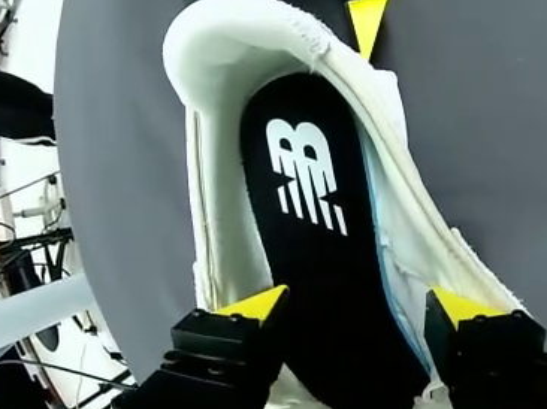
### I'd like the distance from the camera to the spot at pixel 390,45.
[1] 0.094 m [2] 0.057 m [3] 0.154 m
[3] 0.154 m

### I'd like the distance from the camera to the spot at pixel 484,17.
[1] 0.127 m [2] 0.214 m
[1] 0.127 m

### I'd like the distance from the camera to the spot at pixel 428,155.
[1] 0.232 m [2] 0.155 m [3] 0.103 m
[2] 0.155 m

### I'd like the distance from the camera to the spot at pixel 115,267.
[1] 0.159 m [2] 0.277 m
[2] 0.277 m

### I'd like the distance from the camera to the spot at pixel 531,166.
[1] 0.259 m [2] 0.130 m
[2] 0.130 m

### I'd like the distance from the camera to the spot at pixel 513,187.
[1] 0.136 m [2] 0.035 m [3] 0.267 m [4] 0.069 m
[1] 0.136 m

